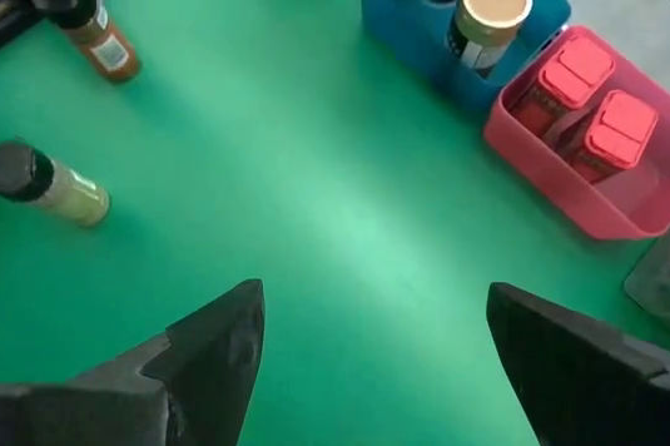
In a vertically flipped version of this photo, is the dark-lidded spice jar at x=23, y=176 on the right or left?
left

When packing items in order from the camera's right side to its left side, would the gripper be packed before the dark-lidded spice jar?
yes

